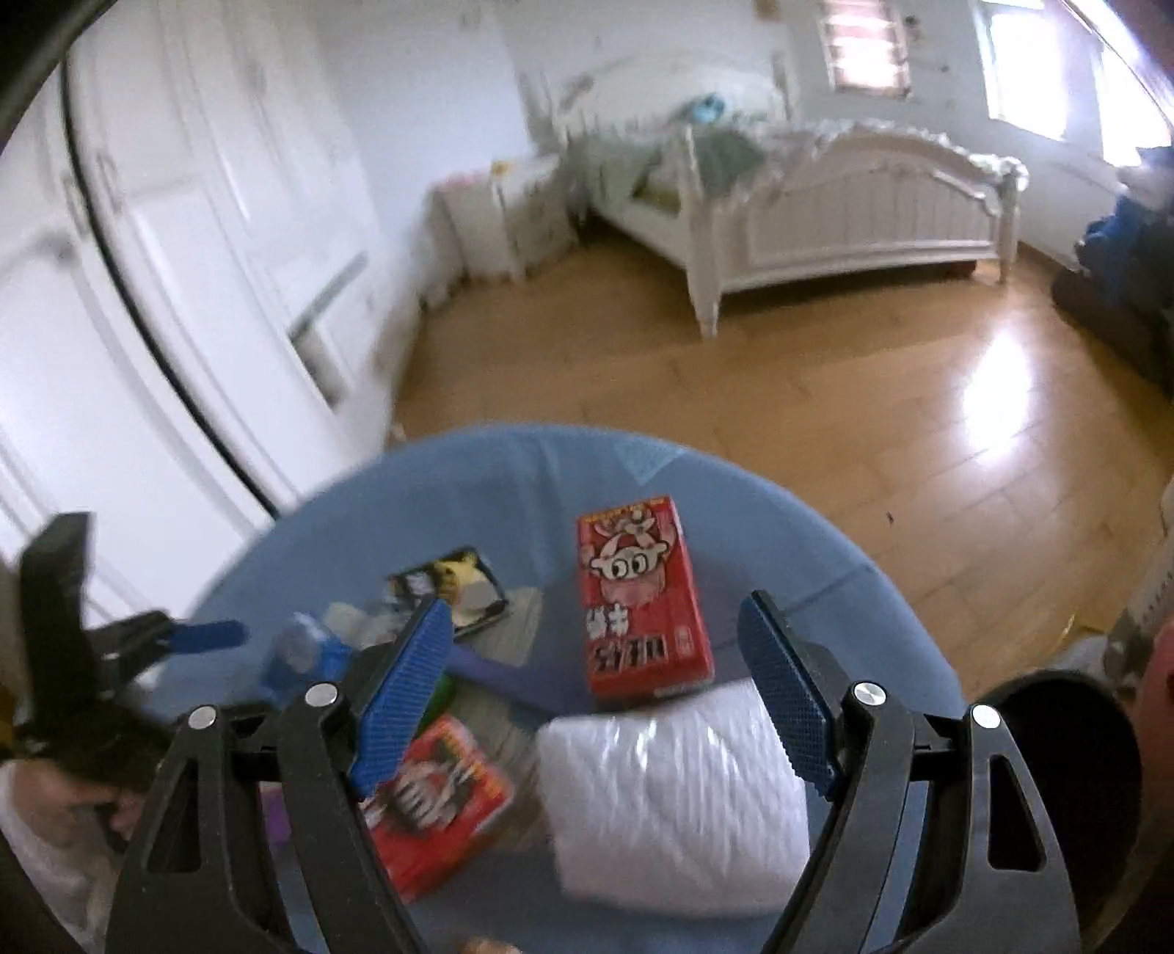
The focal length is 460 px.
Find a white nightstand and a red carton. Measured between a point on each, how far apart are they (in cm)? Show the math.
White nightstand: at (511, 220), depth ≈ 206.6 cm
Red carton: at (646, 630), depth ≈ 18.0 cm
Gap in the image plane ≈ 153.2 cm
Depth gap = 206.6 - 18.0 = 188.6 cm
Total distance = sqrt(gap in the image plane^2 + depth gap^2) = sqrt(153.2^2 + 188.6^2) = 243.0 cm
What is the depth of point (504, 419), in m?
1.390
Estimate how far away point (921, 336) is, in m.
1.256
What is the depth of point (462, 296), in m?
2.303
